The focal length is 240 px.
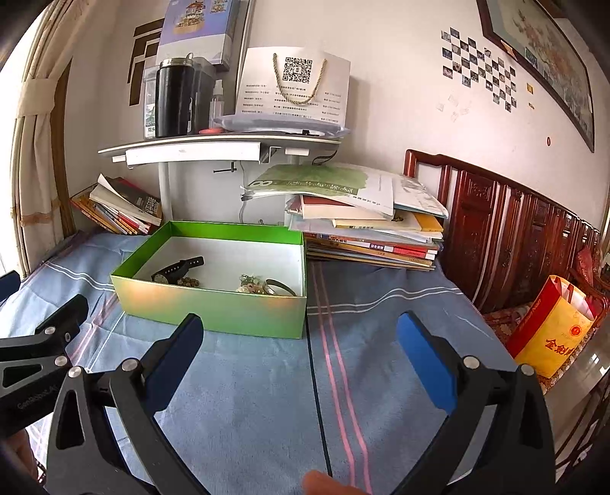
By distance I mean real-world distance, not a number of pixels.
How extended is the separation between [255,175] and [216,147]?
12.07 inches

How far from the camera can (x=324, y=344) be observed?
285 millimetres

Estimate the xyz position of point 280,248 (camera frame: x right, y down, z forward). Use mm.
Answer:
(-41, 1, 447)

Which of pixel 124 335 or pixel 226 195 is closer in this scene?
pixel 124 335

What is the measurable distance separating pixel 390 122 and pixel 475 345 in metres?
0.582

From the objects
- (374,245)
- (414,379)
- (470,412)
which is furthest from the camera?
(374,245)

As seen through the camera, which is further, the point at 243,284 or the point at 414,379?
the point at 243,284

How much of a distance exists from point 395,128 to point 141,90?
0.755 metres

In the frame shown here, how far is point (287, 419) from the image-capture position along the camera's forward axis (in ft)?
0.615

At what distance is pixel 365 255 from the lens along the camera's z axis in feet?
1.488

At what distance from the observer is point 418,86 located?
0.503 meters

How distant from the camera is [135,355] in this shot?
0.220m

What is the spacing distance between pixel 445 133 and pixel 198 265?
768 millimetres

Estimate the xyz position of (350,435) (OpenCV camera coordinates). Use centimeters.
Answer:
(4.7, 18.4, 17.1)

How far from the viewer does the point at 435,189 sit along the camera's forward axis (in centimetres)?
64.7

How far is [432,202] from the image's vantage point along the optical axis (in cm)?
39.4

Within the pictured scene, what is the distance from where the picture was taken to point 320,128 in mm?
355

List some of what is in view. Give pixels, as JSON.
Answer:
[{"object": "bangle", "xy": [281, 287]}]
